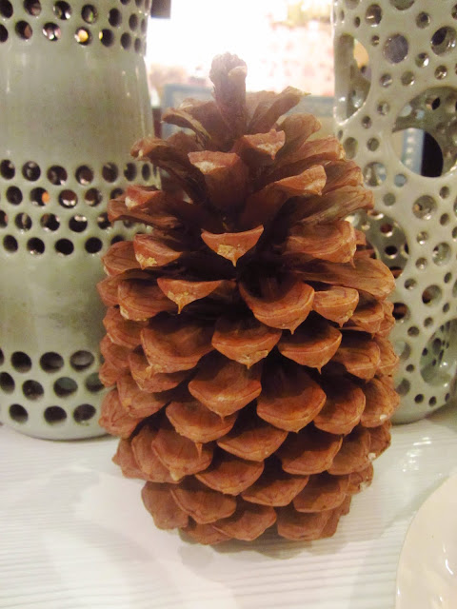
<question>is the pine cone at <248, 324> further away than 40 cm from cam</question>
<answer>No.</answer>
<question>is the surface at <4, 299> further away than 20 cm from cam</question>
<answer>Yes.</answer>
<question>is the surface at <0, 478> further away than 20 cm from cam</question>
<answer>Yes.</answer>
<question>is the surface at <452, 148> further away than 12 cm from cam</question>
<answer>Yes.</answer>
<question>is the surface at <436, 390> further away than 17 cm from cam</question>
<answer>Yes.</answer>
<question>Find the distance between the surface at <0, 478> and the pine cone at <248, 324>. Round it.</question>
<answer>0.11 m.</answer>
